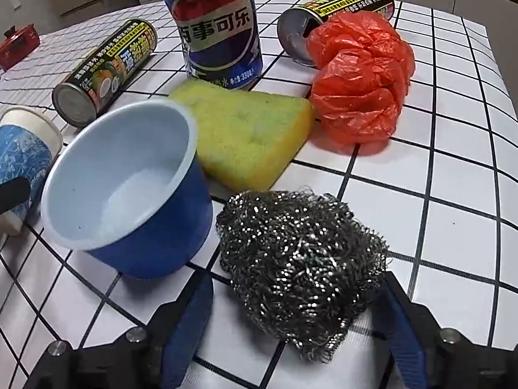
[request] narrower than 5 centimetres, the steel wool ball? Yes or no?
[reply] No
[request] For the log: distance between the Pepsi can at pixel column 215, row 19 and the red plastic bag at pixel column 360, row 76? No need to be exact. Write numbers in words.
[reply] Ten centimetres
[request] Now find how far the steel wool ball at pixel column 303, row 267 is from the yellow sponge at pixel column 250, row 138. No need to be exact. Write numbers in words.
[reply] Eight centimetres
